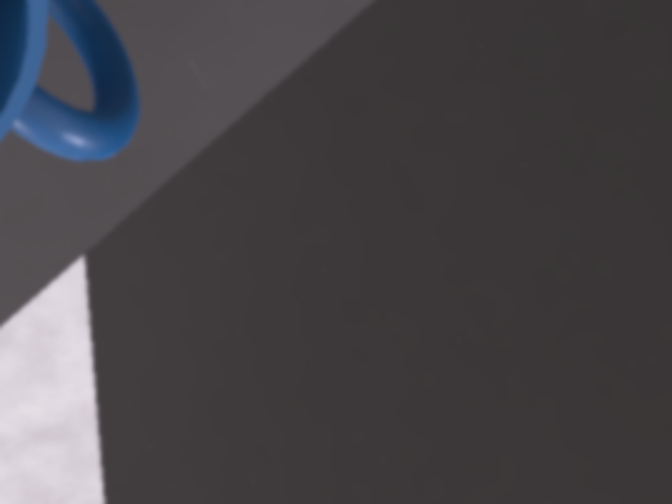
**Question:** I want to know how far point column 498, row 420 is from the camera.
**Answer:** Approximately 677mm

**Question:** How far is point column 181, row 450 from where the picture was taken?
**Answer:** Approximately 841mm

**Question:** Point column 146, row 425 — depth?
**Answer:** Approximately 881mm

